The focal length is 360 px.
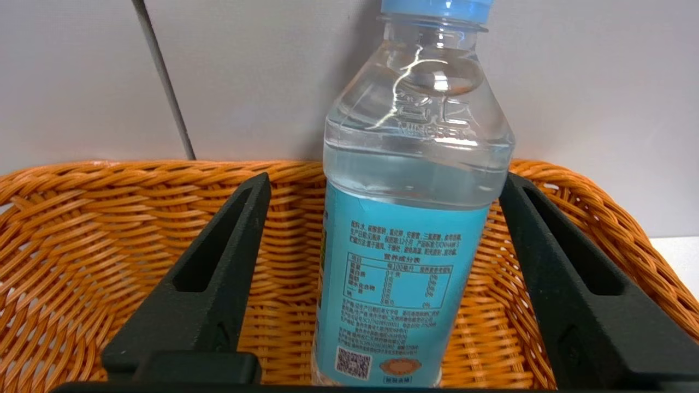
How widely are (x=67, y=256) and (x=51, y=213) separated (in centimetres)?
2.3

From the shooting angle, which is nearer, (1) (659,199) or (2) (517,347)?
(2) (517,347)

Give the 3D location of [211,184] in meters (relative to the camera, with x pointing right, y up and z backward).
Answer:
(-0.066, 0.007, -0.166)

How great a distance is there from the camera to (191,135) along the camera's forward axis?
0.158m

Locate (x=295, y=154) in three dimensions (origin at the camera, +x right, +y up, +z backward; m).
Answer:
(-0.027, 0.022, -0.171)

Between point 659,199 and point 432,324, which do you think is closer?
point 432,324

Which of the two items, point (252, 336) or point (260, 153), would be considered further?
point (252, 336)

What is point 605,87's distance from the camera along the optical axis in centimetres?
16.7

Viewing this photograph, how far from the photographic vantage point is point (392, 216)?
10.5 cm

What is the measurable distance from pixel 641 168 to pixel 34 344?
0.332 metres

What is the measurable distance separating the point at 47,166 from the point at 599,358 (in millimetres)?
212

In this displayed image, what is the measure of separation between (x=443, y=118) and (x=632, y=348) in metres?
0.067

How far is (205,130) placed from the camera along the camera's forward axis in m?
0.158

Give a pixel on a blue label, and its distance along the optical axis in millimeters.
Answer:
[409,246], 108 millimeters

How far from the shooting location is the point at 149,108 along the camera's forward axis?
147mm

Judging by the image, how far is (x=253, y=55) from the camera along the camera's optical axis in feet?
0.442

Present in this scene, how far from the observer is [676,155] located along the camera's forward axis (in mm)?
211

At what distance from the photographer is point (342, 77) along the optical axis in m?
0.144
